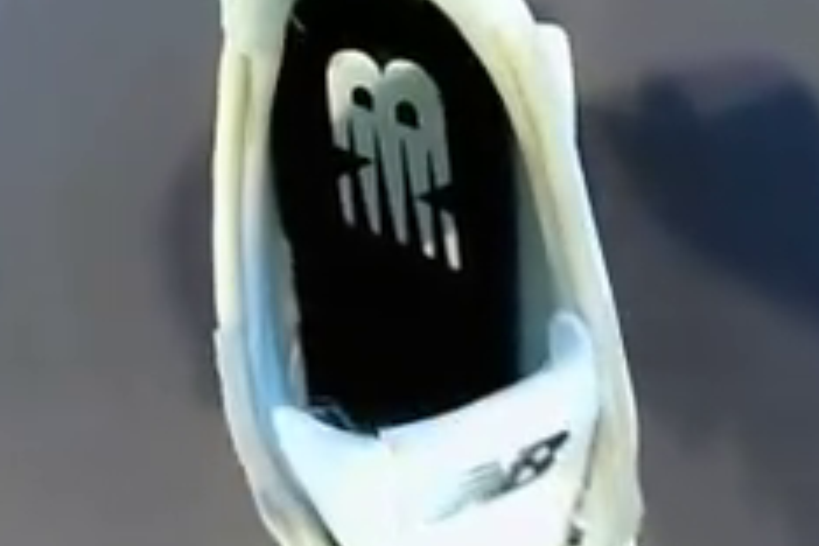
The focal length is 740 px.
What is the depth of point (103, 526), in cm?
24.2
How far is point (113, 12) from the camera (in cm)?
21.4
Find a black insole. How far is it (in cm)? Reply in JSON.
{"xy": [390, 127], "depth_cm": 18.1}
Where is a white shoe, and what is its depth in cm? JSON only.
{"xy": [397, 320], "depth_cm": 19.2}
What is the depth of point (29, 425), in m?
0.24
